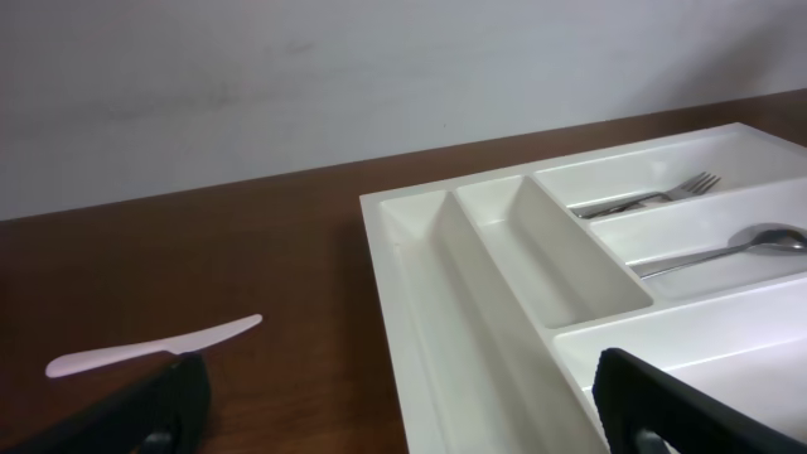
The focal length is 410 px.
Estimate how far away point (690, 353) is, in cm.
27.1
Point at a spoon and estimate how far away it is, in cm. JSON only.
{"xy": [783, 238], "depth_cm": 34.6}
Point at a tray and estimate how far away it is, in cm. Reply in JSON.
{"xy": [513, 294], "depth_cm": 27.7}
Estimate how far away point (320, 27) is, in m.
0.526
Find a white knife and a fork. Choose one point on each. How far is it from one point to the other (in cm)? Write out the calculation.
White knife: pixel (73, 363), depth: about 33.7 cm
Fork: pixel (690, 184), depth: about 45.1 cm
Difference in the image plane: about 61.4 cm
Depth difference = 45.1 - 33.7 = 11.4 cm
Distance = sqrt(difference in the image plane^2 + depth difference^2) = sqrt(61.4^2 + 11.4^2) = 62.4 cm
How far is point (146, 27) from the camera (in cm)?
50.4
